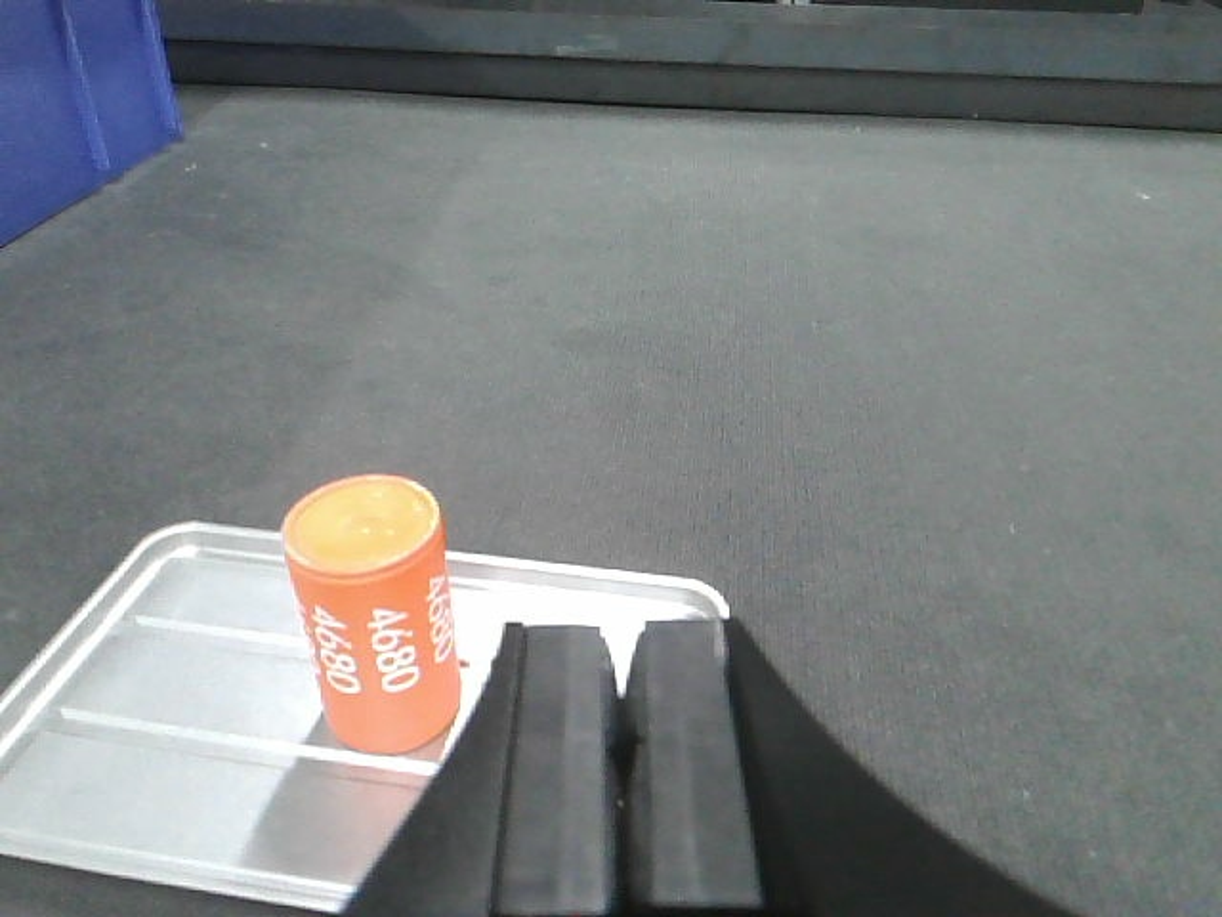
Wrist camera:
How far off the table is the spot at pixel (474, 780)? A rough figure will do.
It's 8 inches up.
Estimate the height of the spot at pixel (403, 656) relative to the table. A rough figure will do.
It's 2 inches up.
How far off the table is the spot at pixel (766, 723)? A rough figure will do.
It's 8 inches up.
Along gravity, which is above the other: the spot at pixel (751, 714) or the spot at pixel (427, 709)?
The spot at pixel (751, 714) is higher.
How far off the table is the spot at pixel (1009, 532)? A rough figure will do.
It's 0 inches up.
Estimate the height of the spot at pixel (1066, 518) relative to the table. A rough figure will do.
Its height is 0 inches.
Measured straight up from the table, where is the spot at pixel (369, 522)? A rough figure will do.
Its height is 3 inches.
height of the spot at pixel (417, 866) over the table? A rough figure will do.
It's 8 inches up.
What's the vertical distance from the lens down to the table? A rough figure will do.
The camera is at 11 inches.
